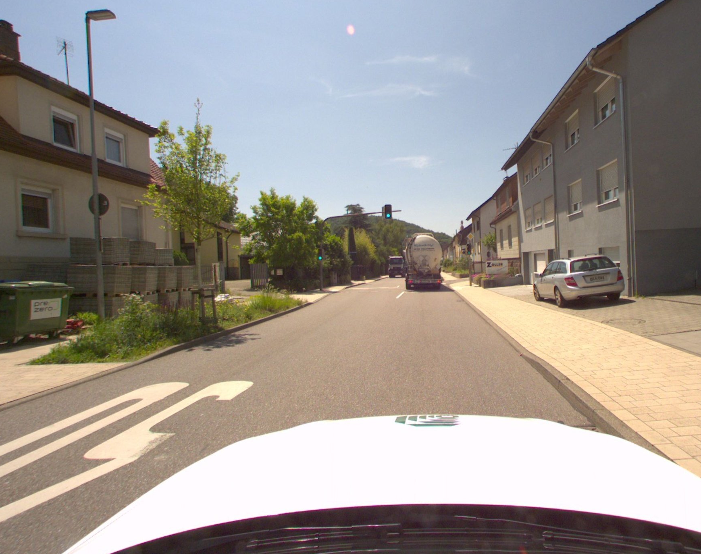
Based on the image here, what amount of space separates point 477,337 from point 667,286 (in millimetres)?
6781

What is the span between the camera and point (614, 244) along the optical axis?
11330 mm

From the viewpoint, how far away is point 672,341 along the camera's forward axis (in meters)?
5.22

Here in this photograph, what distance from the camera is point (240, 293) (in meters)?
25.0

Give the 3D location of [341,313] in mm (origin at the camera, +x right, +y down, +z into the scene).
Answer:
(-211, 1248, 13951)

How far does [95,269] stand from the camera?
1245 cm

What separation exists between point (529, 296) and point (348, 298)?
30.9 ft

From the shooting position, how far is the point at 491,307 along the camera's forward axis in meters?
13.1

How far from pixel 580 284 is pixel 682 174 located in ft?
14.8

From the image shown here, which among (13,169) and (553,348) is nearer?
(553,348)

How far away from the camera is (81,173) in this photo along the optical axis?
1552 centimetres

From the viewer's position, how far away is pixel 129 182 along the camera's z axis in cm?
1723

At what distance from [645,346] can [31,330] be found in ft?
39.4

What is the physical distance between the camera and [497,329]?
29.0ft

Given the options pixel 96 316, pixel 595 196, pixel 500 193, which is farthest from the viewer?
pixel 500 193

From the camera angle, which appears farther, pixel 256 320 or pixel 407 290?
pixel 407 290

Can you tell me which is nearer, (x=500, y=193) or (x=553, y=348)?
(x=553, y=348)

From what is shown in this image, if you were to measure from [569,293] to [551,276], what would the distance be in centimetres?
116

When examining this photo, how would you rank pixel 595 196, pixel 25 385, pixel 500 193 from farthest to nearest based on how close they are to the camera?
pixel 500 193, pixel 595 196, pixel 25 385

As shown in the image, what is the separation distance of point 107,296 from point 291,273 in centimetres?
1779

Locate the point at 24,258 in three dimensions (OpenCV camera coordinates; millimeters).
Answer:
(-9380, -569, 13533)

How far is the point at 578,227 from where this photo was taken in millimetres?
14323

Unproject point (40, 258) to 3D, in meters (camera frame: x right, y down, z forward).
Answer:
(-9.27, -0.58, 13.99)
